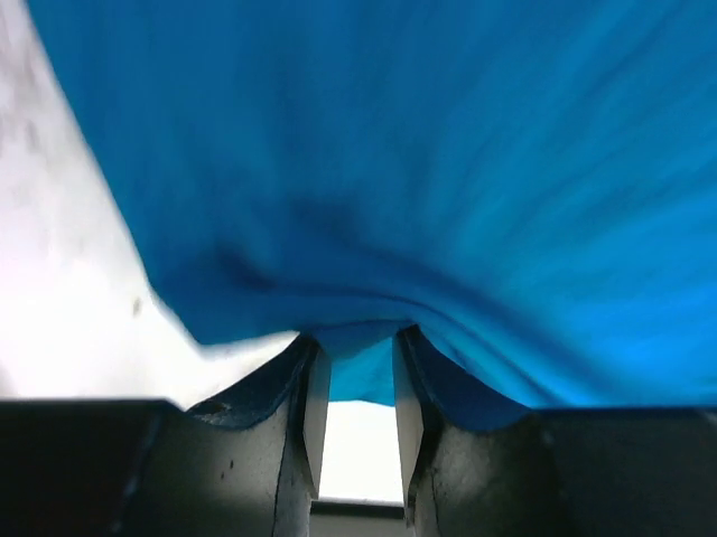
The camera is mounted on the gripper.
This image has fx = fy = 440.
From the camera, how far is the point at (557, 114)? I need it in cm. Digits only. 10.2
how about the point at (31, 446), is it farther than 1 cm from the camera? yep
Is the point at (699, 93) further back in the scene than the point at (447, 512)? yep
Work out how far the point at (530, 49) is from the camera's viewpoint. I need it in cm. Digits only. 9.1
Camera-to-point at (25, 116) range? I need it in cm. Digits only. 9.5
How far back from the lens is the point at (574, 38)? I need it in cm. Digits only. 8.8
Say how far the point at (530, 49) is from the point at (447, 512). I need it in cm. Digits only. 8.9
